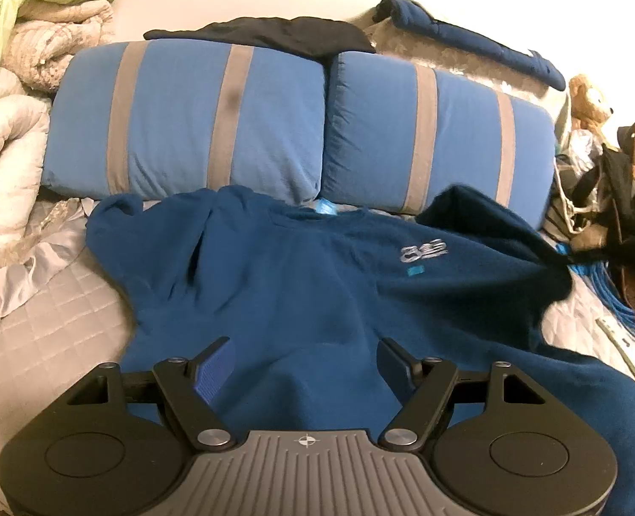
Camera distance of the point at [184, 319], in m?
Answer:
Roughly 0.302 m.
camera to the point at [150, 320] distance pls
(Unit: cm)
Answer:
Roughly 29.0 cm.
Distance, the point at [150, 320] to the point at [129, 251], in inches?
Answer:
Roughly 4.7 in.
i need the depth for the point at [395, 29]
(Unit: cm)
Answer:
Roughly 57.0 cm.
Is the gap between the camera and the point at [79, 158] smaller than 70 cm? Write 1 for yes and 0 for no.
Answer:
1
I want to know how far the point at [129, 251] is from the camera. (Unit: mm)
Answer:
Roughly 355 mm.
